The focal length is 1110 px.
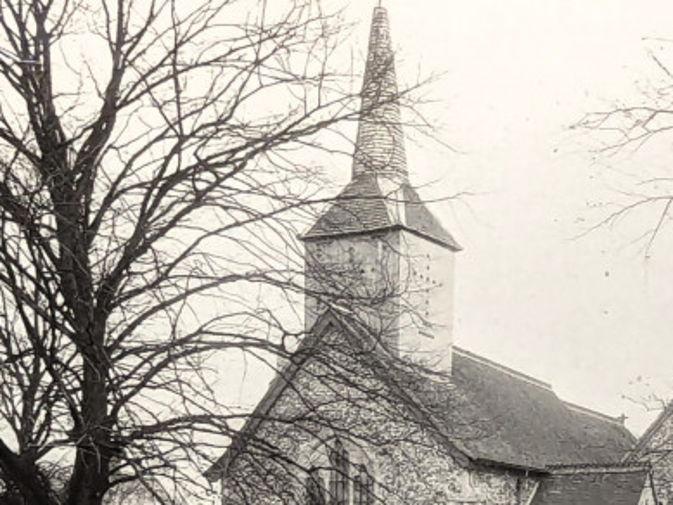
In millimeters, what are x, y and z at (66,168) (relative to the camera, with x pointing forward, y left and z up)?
(14133, 3286, 1023)

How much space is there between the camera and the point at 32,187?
16.0m

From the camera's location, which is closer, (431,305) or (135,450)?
(135,450)

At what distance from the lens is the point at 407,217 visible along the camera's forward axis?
30.0 meters

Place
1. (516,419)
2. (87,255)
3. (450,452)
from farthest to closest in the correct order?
(516,419) > (450,452) > (87,255)

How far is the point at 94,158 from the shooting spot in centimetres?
1479

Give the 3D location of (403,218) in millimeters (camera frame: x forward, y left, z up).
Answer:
(29536, -1796, 895)

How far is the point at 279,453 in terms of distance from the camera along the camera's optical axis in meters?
15.0

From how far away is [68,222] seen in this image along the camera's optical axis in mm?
12876

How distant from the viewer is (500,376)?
120 ft

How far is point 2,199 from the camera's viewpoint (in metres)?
12.8

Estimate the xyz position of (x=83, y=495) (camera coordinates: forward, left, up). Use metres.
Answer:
(15.80, 3.48, -3.38)

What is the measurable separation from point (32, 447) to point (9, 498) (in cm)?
134

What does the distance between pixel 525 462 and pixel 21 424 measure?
52.5 feet

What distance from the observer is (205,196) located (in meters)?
14.4

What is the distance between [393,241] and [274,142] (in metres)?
15.4

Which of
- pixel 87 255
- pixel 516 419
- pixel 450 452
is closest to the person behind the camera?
pixel 87 255

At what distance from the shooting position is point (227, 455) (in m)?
14.7

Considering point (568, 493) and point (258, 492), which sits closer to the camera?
point (258, 492)

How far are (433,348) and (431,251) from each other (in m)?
2.74

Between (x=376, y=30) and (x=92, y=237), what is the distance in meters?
13.6

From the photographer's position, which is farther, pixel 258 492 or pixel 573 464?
pixel 573 464

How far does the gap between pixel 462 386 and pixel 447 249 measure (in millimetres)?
3951
